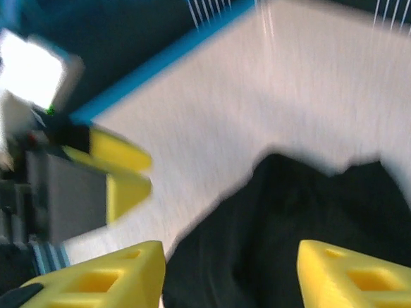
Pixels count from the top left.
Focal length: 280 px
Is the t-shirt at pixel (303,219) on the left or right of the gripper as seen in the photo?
Right
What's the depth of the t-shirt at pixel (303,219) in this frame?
0.276 m
